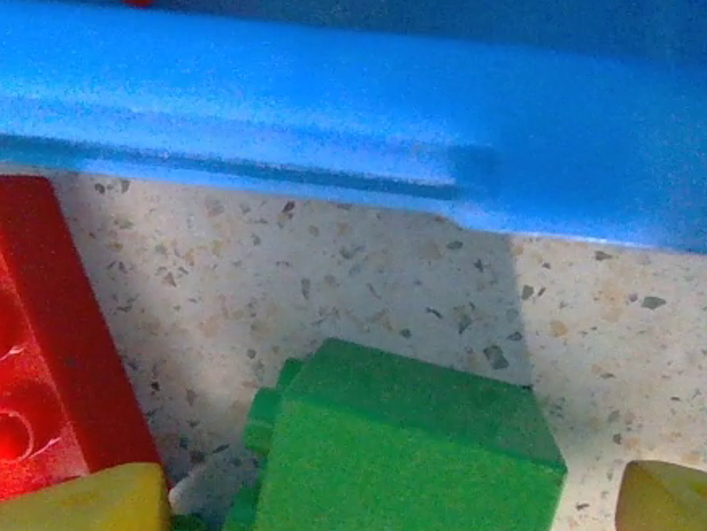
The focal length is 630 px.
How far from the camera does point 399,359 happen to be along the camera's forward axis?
109 millimetres

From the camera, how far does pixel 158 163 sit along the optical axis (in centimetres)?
8.3

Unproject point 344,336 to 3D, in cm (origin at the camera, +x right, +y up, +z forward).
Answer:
(-0.1, -1.3, 11.4)

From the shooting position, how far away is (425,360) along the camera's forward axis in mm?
112

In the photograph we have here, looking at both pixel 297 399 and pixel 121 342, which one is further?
pixel 121 342

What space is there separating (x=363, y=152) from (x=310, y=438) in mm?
43

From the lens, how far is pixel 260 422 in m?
0.091

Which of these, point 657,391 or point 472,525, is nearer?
point 472,525

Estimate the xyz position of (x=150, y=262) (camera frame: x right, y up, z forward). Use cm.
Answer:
(-3.7, 0.1, 11.7)

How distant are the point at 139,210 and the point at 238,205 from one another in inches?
0.73

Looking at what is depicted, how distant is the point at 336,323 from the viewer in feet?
0.373

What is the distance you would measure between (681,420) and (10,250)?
11.5 cm

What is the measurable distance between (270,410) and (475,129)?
56 millimetres

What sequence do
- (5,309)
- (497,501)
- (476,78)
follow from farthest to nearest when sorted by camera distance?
1. (5,309)
2. (497,501)
3. (476,78)

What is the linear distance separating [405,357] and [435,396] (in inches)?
0.62

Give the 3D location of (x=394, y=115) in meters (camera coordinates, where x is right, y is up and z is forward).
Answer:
(0.003, 0.013, 0.053)

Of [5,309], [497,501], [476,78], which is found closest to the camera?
[476,78]

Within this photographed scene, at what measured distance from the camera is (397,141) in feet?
0.177

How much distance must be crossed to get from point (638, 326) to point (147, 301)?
0.088 m

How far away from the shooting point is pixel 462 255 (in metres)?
0.109

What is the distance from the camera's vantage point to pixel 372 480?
0.273ft

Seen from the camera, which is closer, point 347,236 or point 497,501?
point 497,501

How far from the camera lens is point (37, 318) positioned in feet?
0.338
